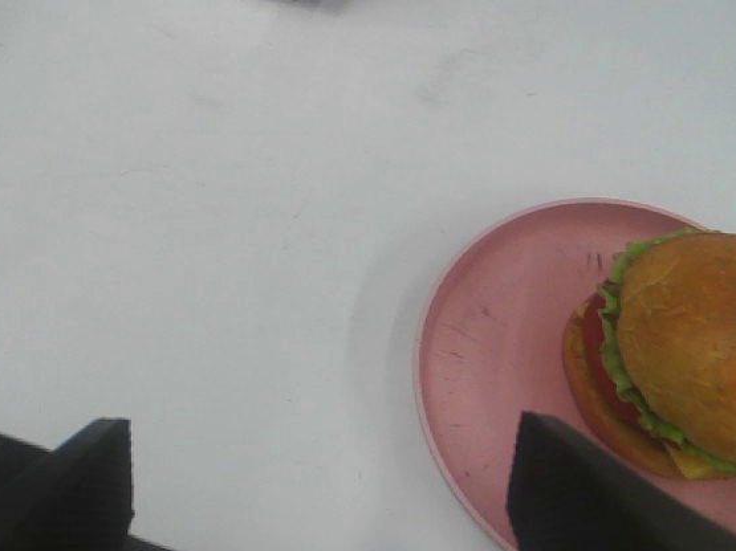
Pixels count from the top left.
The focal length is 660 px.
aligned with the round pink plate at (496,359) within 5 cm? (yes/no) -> No
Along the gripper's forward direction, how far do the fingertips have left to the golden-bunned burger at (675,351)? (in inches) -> About 5.6 in, forward only.
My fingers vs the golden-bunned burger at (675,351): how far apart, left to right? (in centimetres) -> It's 14.7 cm right.
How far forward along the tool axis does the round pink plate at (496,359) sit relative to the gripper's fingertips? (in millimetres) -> Around 210 mm to go.
